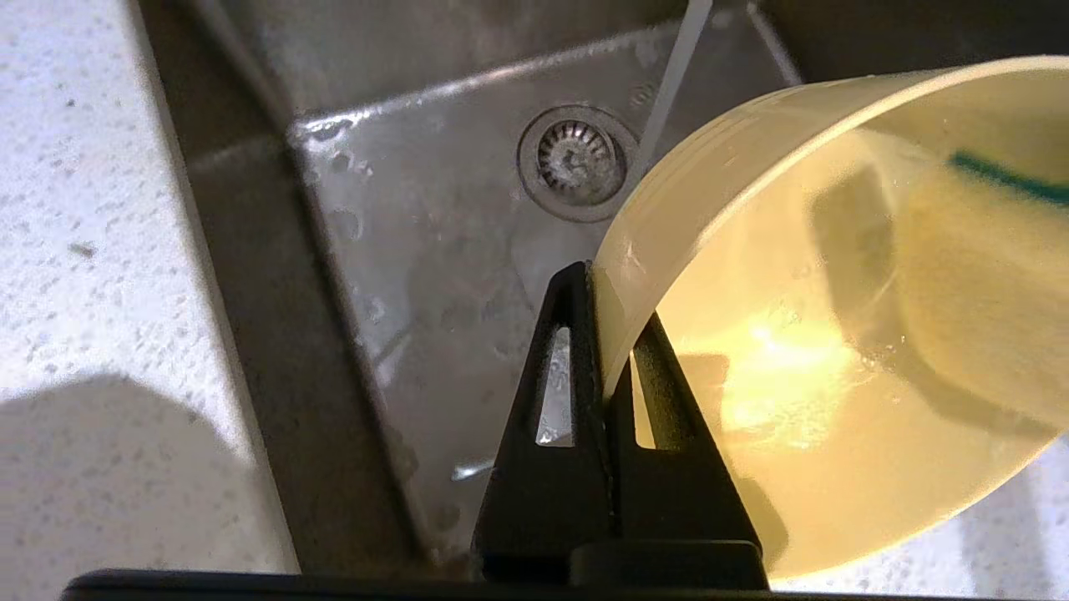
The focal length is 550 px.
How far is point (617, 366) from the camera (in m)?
0.094
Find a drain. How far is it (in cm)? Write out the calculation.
Position in the image: (577, 144)
Edges: (518, 162), (629, 165)
Span in the image = √((629 - 518)² + (165 - 162)²) = 111 px
Physical span ≈ 10.2 cm
Depth = focal length · physical span / span in the image = 550 · 10.2 / 111 = 50.5 cm
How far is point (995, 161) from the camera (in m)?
0.117
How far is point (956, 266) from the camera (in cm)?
13.5
